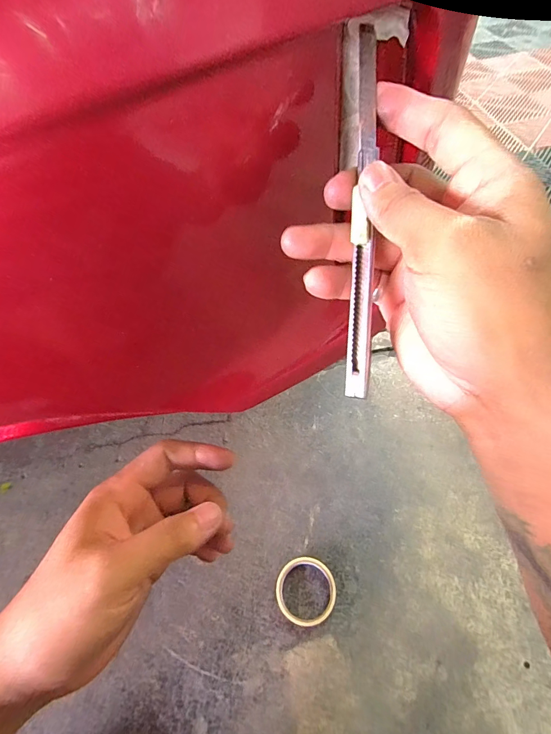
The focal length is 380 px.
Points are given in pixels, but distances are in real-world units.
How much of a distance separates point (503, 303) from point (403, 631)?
1.961ft

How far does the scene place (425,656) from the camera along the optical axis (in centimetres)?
53.4

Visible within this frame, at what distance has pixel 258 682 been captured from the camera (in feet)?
1.769

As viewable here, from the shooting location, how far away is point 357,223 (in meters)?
0.186

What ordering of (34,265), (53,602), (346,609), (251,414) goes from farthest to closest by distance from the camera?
1. (251,414)
2. (346,609)
3. (34,265)
4. (53,602)

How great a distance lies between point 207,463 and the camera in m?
0.246

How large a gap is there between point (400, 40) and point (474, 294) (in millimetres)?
154

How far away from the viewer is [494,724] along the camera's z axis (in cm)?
49.2

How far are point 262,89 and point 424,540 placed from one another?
0.653 meters

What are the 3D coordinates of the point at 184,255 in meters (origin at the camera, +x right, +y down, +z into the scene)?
(-0.070, -0.086, 0.289)

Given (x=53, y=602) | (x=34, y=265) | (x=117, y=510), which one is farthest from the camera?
(x=34, y=265)

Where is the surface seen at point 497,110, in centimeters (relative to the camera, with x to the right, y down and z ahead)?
(88.7, -102.2, 150.1)

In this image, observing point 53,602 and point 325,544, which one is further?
point 325,544

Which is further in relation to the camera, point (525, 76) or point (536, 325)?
point (525, 76)

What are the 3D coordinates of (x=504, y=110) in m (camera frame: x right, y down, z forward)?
(0.910, -1.020, 1.495)

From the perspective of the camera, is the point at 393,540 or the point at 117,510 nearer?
the point at 117,510

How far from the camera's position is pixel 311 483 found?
695mm

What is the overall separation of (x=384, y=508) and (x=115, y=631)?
0.553 metres

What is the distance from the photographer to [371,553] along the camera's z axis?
61.6 centimetres

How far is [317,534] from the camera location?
25.29 inches

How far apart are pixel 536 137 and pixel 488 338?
169.0cm

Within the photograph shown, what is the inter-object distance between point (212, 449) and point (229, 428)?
1.814 ft

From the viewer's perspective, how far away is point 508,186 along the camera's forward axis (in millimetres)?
151
